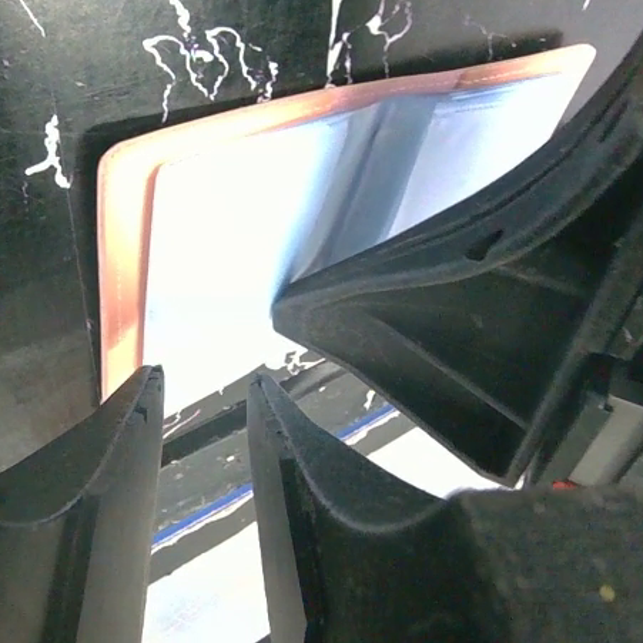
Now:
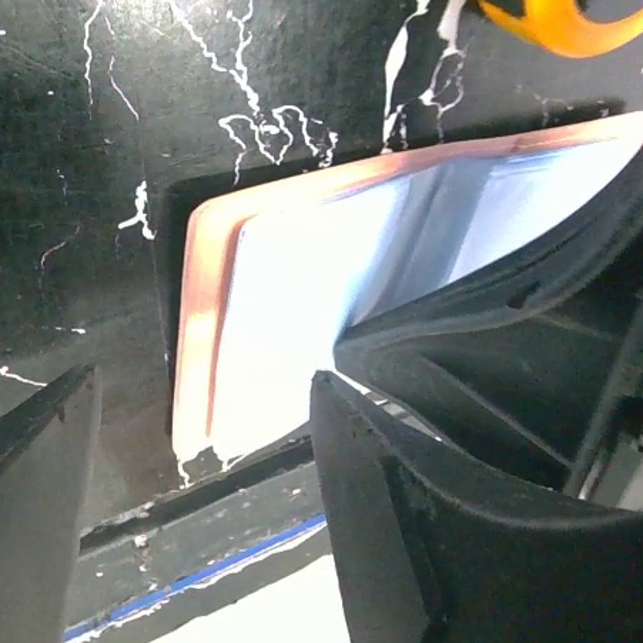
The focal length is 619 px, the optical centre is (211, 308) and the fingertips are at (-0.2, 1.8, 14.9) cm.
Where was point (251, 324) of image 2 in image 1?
[179, 284]
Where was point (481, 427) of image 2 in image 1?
[430, 388]
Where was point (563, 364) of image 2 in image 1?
[523, 320]
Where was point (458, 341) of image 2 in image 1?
[409, 297]
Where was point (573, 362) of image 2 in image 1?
[535, 318]
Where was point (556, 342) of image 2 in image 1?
[517, 297]
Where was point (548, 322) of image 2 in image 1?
[510, 275]
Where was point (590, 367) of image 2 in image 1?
[553, 322]
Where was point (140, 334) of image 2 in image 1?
[57, 300]
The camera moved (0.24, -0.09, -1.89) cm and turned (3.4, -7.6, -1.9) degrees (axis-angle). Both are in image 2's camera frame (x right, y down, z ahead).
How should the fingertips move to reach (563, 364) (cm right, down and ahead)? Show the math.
Match in image 1: (523, 320)
Lens distortion: small
With the camera's turn undone = (523, 320) rotated by (-3.4, 7.6, 1.9) degrees = (634, 372)
Shift in x = 634 - 563 = 71 px
Pixels from centre = 634 - 211 = 423 px
Depth = (focal length * move right - pixels from centre * move ahead) / shift = (619 * 0.24 - 423 * (-1.89)) / 71 = (148.56 - (-799.47)) / 71 = 948.03 / 71 = 13.4 cm
Right of the camera = (x - centre x) * depth / focal length = (563 - 211) * 13.4 / 619 = 7.6 cm
Down from the camera = (y - centre y) * depth / focal length = (364 - 308) * 13.4 / 619 = 1.2 cm
Offset = (right, down, depth) - fingertips = (7.6, 1.2, 13.4) - (-0.2, 1.8, 14.9) = (7.8, -0.6, -1.5) cm
Would closing now pinch that exact spot? no
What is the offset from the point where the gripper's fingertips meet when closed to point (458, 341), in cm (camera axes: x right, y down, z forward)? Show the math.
Match in image 1: (409, 297)
Lens distortion: small
With the camera's turn undone = (409, 297) rotated by (-3.4, 7.6, 1.9) degrees = (504, 343)
Shift in x = 504 - 458 = 46 px
Pixels from centre = 504 - 211 = 293 px
Depth = (focal length * move right - pixels from centre * move ahead) / shift = (619 * 0.24 - 293 * (-1.89)) / 46 = (148.56 - (-553.77)) / 46 = 702.33 / 46 = 15.3 cm
Right of the camera = (x - centre x) * depth / focal length = (458 - 211) * 15.3 / 619 = 6.1 cm
Down from the camera = (y - centre y) * depth / focal length = (341 - 308) * 15.3 / 619 = 0.8 cm
Offset = (right, down, depth) - fingertips = (6.1, 0.8, 15.3) - (-0.2, 1.8, 14.9) = (6.3, -1.0, 0.4) cm
Would closing now pinch that exact spot? no
